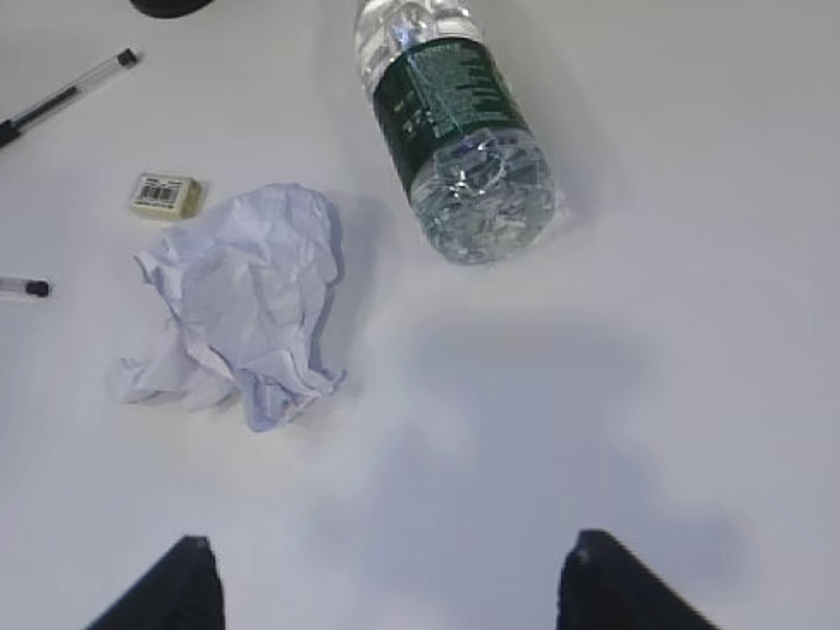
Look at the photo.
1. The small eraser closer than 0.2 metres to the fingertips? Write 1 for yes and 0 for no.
0
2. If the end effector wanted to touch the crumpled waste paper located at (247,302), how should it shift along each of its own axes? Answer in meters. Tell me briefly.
Go 0.053 metres left, 0.043 metres down and 0.237 metres forward.
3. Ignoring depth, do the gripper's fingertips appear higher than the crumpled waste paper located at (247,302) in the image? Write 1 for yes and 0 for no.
0.
